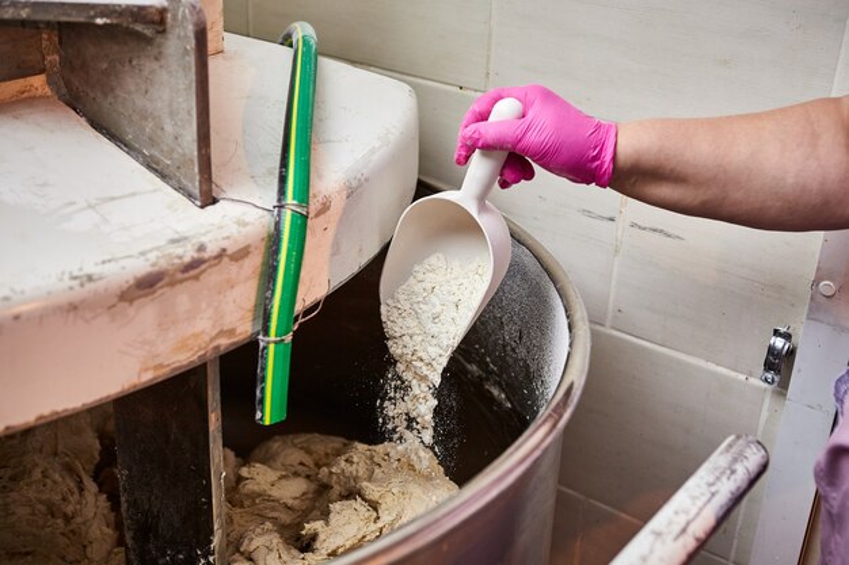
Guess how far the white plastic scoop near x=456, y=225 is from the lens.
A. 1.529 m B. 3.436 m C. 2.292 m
A
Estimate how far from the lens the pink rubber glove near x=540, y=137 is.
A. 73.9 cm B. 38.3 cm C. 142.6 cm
C
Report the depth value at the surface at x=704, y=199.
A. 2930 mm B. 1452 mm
B
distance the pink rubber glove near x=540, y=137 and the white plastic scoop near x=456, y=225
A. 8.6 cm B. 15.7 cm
B
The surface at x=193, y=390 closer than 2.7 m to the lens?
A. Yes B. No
A
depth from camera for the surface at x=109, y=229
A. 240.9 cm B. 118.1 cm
B
